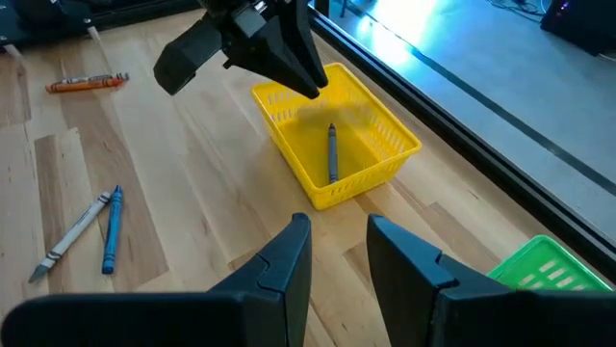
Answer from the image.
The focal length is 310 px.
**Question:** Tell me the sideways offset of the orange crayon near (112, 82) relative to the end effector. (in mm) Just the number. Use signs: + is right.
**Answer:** -281

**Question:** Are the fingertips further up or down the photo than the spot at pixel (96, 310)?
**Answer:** up

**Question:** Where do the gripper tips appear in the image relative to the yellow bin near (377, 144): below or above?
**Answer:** below

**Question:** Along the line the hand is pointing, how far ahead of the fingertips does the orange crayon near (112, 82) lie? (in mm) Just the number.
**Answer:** 333

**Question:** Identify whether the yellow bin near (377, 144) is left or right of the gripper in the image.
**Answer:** right

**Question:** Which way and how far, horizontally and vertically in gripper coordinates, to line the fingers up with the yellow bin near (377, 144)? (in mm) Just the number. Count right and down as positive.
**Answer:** (57, 33)

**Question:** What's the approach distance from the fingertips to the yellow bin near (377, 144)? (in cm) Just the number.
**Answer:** 23.0

